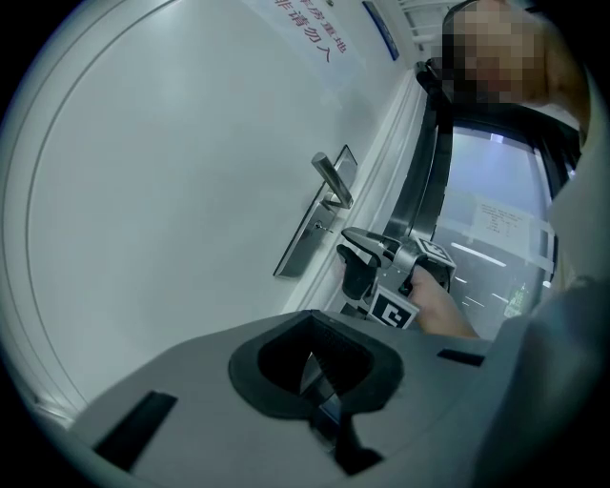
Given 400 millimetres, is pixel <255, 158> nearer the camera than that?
Yes.
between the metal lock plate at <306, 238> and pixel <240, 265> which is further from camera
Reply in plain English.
Of the metal lock plate at <306, 238> and pixel <240, 265>, the one farther from the camera is the metal lock plate at <306, 238>.
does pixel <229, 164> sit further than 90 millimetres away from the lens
Yes.
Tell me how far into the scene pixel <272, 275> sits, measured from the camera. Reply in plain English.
From the look of it, pixel <272, 275> is 291 millimetres from the camera.
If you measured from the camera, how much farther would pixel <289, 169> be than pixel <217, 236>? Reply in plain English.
Taking pixel <217, 236> as the reference, pixel <289, 169> is farther away by 37 millimetres.
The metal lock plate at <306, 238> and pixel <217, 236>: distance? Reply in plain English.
The distance from the metal lock plate at <306, 238> to pixel <217, 236> is 172 millimetres.
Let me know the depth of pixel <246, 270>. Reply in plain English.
The estimated depth of pixel <246, 270> from the camera is 247 millimetres.
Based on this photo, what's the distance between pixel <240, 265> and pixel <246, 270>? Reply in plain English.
Pixel <240, 265> and pixel <246, 270> are 16 millimetres apart.
